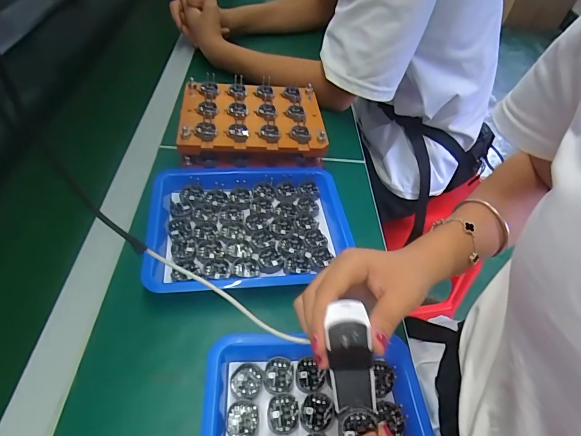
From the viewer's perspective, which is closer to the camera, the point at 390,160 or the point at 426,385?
the point at 426,385

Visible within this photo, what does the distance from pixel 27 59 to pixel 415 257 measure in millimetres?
1597

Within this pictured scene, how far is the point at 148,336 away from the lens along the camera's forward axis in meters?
0.334

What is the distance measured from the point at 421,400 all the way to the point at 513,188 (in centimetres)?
20.9

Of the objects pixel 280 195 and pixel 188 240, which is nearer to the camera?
pixel 188 240

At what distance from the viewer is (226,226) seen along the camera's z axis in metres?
0.419

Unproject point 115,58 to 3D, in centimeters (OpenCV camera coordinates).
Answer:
(-63.2, -57.6, 133.7)

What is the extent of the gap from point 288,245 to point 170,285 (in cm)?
13.1

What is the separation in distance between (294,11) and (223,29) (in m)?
0.162

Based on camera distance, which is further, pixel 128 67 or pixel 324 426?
pixel 128 67

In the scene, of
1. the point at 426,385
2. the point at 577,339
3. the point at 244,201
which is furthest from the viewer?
the point at 244,201

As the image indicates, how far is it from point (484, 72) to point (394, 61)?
8.25 inches

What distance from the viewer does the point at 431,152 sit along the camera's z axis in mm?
694

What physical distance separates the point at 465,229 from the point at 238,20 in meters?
0.637

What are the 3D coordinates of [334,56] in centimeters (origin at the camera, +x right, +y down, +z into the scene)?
(6.5, -23.9, 54.5)

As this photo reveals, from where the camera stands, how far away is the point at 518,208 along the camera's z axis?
1.124ft

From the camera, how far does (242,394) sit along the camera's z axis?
30.1 cm

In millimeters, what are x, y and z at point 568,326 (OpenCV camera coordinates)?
(131, 51, 174)

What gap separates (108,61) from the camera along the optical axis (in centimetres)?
133.9

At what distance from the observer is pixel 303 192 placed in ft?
1.529

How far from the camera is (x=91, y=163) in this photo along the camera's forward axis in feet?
4.997

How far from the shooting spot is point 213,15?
1.987 ft

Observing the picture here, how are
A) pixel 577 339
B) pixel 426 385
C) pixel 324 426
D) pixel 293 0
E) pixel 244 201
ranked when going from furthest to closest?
pixel 293 0, pixel 244 201, pixel 426 385, pixel 324 426, pixel 577 339
